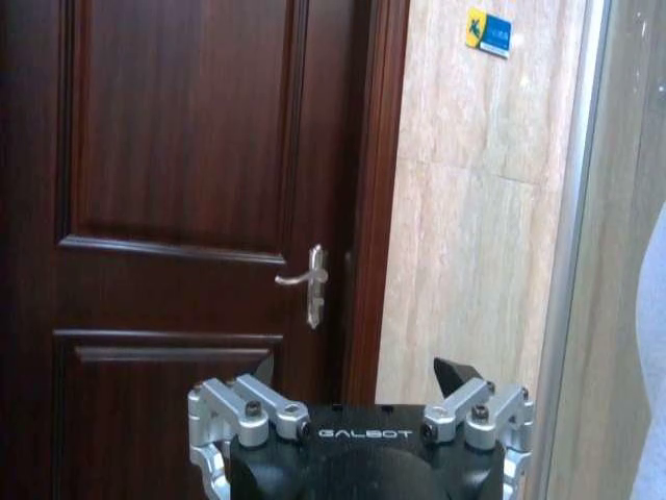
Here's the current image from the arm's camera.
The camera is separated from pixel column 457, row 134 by 77.1 cm.
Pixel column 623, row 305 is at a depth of 87.2 cm.
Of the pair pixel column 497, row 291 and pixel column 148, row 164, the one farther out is pixel column 497, row 291.
